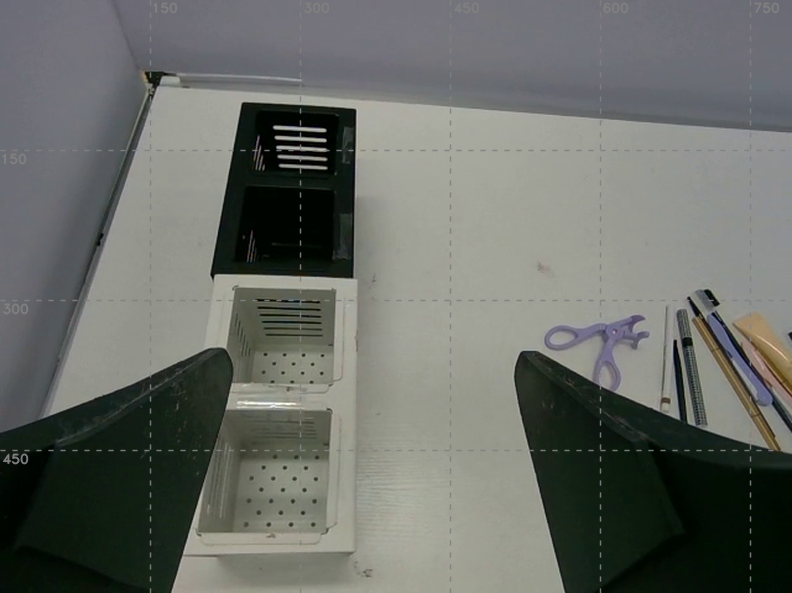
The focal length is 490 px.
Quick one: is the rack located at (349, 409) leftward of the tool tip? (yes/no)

yes

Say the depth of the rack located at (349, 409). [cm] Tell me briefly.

32 centimeters or so.

